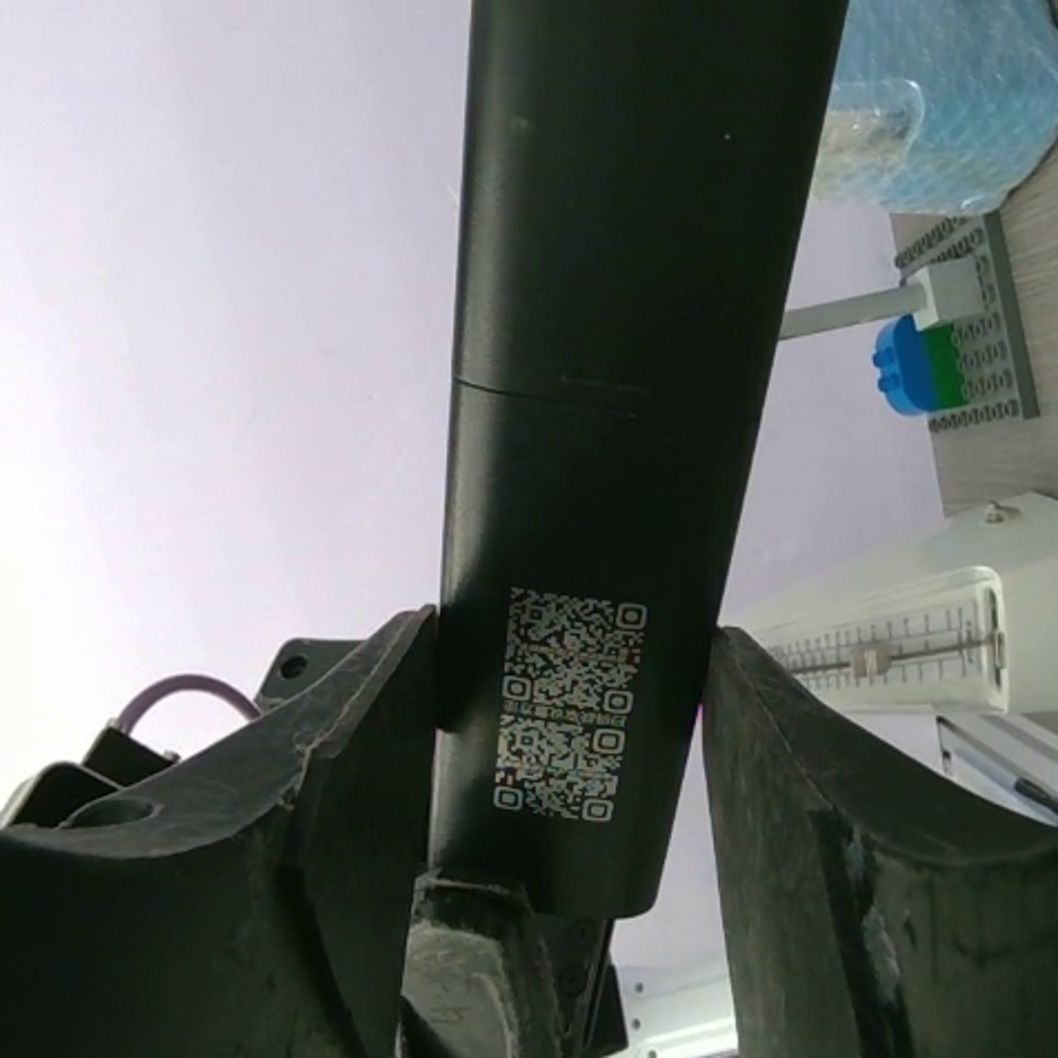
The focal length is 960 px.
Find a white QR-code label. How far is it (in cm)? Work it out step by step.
Location: (574, 634)
Edge pixels: (503, 698), (627, 714)
Size in pixels = sqrt((627 - 503)^2 + (714 - 698)^2) = 125 px
True size: about 1.8 cm
Distance from the camera = focal length * true size / size in pixels = 960 * 1.8 / 125 = 13.8 cm
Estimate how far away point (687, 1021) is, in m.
0.504
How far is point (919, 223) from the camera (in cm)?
61.4
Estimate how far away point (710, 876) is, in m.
0.774
